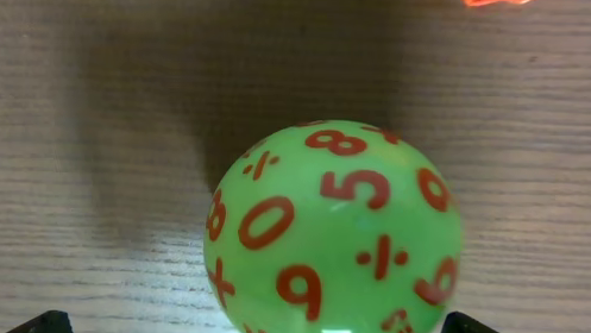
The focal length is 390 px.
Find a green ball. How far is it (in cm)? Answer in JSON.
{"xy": [333, 246], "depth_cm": 7.5}
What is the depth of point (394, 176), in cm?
7.9
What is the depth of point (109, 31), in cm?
12.5
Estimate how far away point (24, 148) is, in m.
0.133
